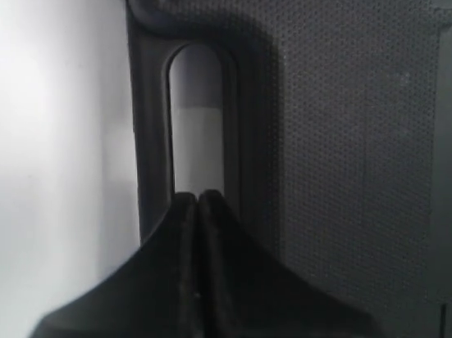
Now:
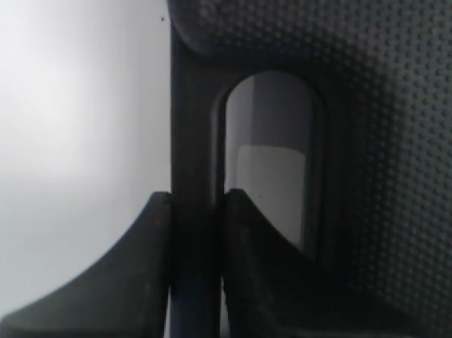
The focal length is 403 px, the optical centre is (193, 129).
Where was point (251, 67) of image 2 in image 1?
moved
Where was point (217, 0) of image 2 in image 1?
moved
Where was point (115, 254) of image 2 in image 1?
on the gripper
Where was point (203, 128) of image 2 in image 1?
moved
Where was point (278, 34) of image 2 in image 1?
moved
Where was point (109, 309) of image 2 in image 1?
on the gripper
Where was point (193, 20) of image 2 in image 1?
moved
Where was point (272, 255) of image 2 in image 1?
on the gripper
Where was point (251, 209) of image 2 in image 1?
on the gripper
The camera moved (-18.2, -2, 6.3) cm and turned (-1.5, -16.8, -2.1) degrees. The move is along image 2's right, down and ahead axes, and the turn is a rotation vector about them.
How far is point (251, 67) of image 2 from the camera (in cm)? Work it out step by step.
Same point in image 1: it moved, so can't triangulate
Depth by eye: about 9.7 cm
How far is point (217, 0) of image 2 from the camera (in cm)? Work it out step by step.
Same point in image 1: it moved, so can't triangulate
Depth by eye: about 8.9 cm
